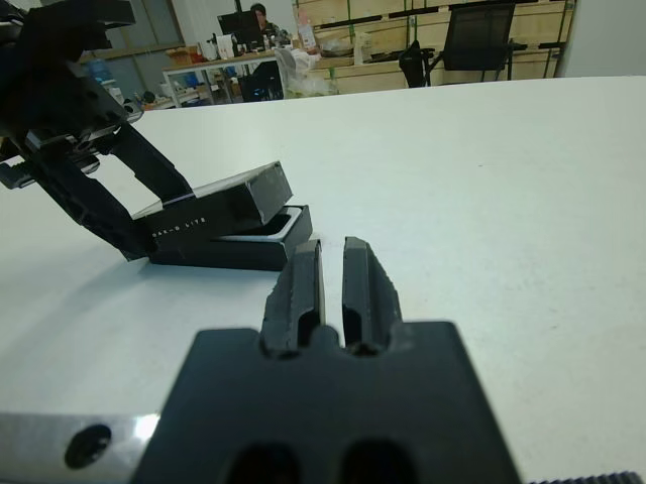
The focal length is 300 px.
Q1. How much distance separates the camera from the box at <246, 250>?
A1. Approx. 0.186 meters

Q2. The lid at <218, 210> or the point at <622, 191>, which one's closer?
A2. The lid at <218, 210>

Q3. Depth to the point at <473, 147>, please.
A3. Approx. 0.314 meters

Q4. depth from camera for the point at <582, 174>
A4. Approx. 0.240 meters

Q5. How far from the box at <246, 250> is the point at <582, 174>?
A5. Approx. 0.269 meters

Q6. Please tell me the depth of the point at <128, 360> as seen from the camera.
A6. Approx. 0.148 meters

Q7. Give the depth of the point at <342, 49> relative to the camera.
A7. Approx. 2.585 meters

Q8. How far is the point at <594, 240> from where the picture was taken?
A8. Approx. 0.177 meters

